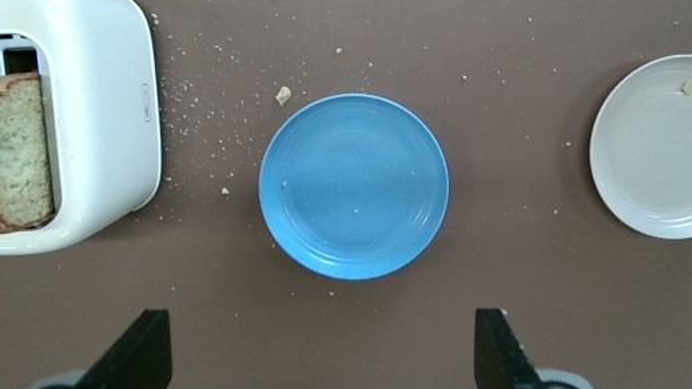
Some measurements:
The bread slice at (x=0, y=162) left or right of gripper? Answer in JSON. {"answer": "left"}
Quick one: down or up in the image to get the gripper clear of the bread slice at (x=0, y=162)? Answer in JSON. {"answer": "down"}
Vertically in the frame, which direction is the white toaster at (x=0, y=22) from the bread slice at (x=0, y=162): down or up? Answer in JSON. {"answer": "up"}
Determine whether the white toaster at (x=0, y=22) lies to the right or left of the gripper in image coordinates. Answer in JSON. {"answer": "left"}
